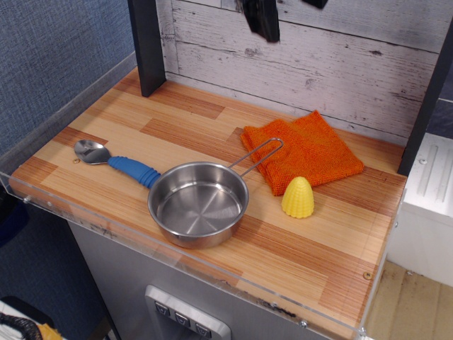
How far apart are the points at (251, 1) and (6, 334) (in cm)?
28.1
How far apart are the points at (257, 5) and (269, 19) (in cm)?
1.6
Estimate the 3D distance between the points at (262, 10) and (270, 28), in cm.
2.0
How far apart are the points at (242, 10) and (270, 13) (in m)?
0.023
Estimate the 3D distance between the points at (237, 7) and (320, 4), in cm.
8.6
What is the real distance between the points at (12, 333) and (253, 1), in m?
0.280
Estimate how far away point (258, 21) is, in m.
0.359
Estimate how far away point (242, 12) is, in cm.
33.3
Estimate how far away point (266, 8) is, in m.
0.329
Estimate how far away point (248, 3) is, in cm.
32.7
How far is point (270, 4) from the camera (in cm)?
32.9
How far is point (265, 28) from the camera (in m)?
0.345
